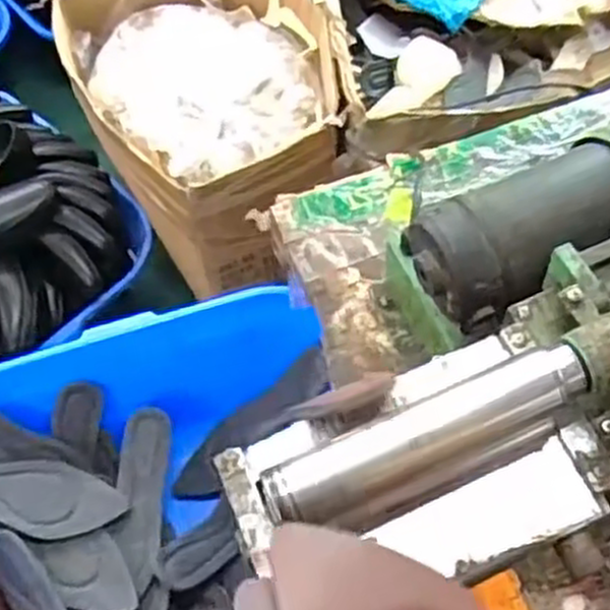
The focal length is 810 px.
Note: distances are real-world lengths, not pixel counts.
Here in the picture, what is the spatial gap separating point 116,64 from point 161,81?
7.8 cm

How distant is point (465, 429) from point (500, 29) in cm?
114.3

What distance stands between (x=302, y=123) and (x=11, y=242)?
48.0 cm

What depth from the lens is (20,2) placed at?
1.630 metres

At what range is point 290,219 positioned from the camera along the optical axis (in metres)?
0.792

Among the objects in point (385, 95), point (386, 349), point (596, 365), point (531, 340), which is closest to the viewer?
point (596, 365)

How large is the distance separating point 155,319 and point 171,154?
1.221 ft

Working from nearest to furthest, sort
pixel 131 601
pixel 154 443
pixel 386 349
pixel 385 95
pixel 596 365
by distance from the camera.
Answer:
pixel 596 365 < pixel 386 349 < pixel 131 601 < pixel 154 443 < pixel 385 95

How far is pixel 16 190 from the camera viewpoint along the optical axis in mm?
1276

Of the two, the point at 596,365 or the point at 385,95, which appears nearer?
the point at 596,365

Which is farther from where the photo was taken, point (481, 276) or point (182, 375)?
point (182, 375)

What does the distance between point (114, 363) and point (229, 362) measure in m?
0.130

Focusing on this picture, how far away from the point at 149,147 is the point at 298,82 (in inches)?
10.35

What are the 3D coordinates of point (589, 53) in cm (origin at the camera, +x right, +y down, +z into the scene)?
(51.8, -45.9, 143.3)

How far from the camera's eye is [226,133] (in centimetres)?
123.5

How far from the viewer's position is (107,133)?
4.030 ft

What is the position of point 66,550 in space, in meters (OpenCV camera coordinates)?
(-0.245, 0.253, 0.864)

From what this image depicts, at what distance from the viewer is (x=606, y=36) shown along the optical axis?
55.63 inches

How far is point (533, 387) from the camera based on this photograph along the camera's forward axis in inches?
16.59

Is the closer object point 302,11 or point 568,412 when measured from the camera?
point 568,412

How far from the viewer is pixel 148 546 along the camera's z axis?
86.9 centimetres

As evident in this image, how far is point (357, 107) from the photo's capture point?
1.124 m

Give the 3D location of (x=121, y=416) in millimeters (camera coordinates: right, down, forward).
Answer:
(-209, 127, 948)
